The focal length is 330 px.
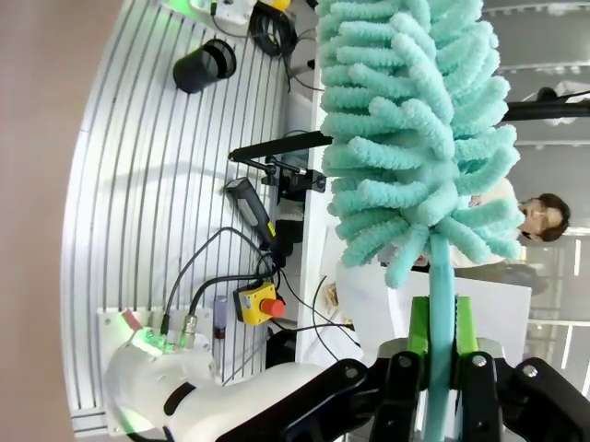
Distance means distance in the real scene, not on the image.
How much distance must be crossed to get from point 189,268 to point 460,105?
53.1 cm

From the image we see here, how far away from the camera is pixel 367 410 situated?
100mm

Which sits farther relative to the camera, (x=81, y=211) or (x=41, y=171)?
(x=81, y=211)

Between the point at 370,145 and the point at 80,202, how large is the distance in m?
0.441

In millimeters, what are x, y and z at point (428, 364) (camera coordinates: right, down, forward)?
(47, 47, 111)

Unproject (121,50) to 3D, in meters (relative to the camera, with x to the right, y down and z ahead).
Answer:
(-0.288, -0.299, 0.417)

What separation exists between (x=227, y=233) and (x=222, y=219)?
3.0 centimetres

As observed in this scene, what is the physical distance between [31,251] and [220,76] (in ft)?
1.319

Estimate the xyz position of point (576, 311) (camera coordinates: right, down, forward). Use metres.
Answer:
(1.657, 0.447, 1.487)

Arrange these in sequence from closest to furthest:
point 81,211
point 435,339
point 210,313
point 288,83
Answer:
point 435,339, point 81,211, point 210,313, point 288,83

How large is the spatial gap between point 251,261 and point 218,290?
0.328 ft

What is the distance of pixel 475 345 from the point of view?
0.348 feet

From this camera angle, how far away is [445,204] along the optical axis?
122 mm

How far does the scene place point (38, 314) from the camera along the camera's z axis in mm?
280

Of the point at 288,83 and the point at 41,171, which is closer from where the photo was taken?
the point at 41,171

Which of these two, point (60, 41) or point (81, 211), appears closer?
point (60, 41)

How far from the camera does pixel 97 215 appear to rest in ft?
1.401

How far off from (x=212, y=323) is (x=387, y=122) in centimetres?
56.4

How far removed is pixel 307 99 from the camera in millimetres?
850

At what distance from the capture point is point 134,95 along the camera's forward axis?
0.450 metres

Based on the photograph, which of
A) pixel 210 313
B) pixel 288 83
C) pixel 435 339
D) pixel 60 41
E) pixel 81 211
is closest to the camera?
pixel 435 339

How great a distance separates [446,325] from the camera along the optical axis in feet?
0.372

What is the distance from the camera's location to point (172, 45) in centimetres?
49.5
